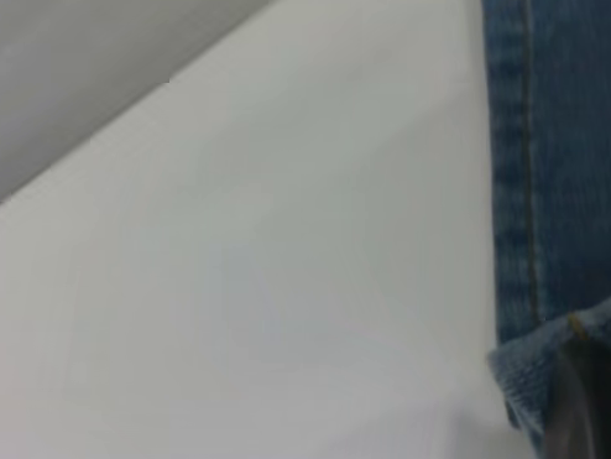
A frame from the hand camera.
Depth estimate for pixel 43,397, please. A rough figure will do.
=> 0.36 metres
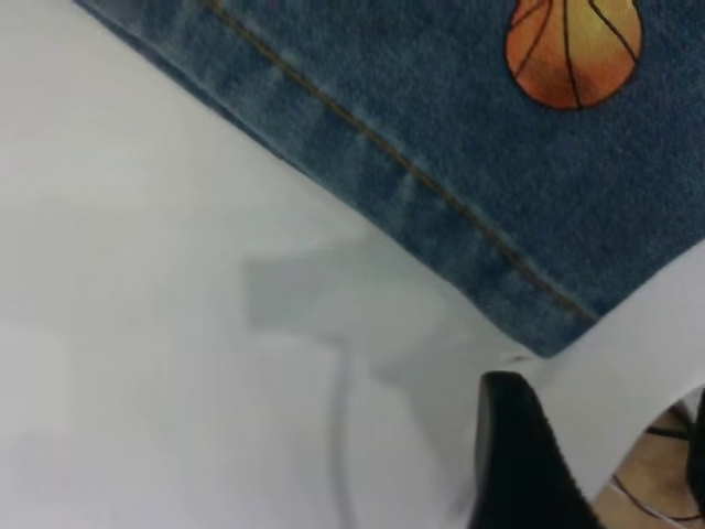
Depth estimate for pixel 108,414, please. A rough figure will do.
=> 0.20 metres
